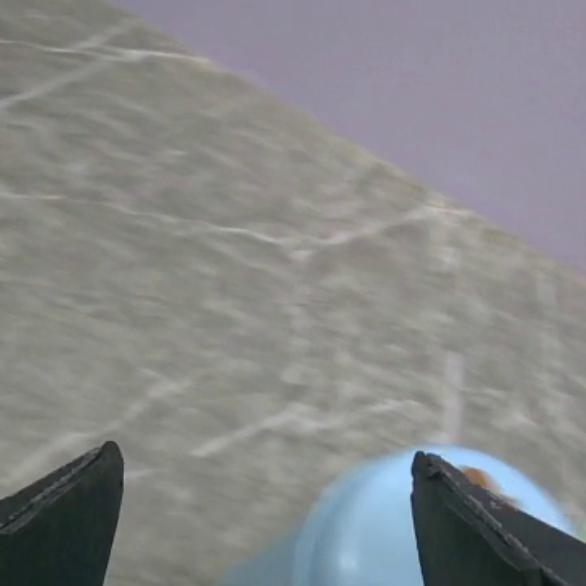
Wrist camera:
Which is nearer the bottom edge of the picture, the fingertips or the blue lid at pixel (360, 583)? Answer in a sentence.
The blue lid at pixel (360, 583) is closer to the bottom edge than the fingertips.
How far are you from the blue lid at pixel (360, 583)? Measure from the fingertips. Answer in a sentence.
The distance separating the blue lid at pixel (360, 583) from the fingertips is 0.07m.
